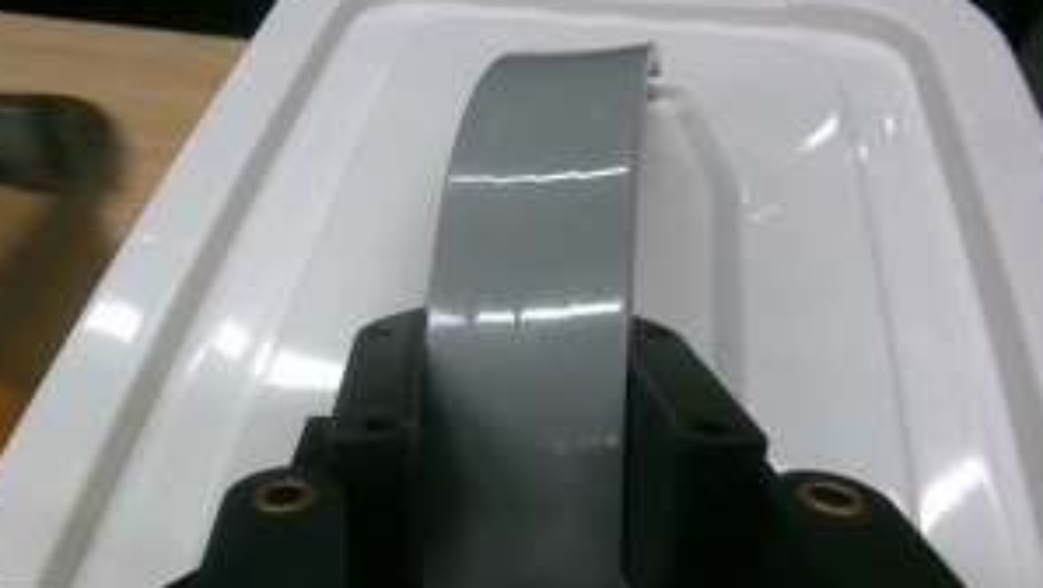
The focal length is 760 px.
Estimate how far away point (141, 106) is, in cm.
45.7
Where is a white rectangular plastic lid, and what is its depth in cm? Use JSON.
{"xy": [873, 271], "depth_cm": 17.1}
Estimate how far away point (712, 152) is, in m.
0.20
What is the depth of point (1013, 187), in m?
0.17
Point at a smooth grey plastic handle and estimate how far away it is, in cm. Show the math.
Location: (533, 260)
Edge pixels: (431, 319), (626, 332)
Size in the image = √((626 - 431)² + (332 - 319)²) = 195 px
True size ≈ 2.4 cm
Distance = focal length · true size / size in the image = 760 · 2.4 / 195 = 9.4 cm
